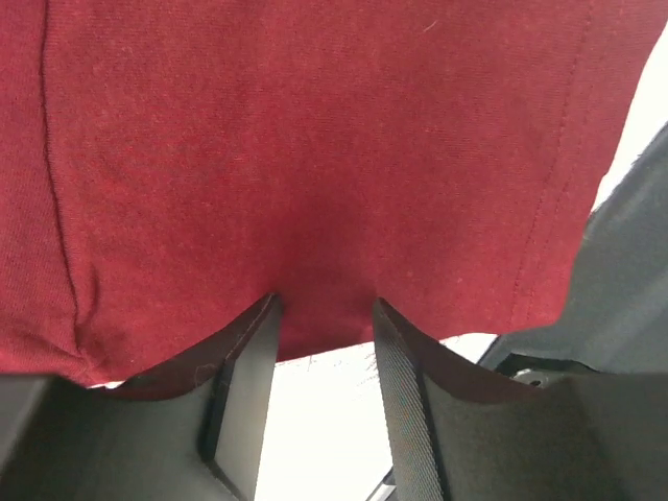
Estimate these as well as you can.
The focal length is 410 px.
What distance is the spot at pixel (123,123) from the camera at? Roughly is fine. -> 106mm
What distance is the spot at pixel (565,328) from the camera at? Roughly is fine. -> 177mm
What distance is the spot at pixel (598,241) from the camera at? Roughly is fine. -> 149mm
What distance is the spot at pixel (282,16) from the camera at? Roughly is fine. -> 96mm
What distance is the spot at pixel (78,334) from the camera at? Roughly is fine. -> 144mm
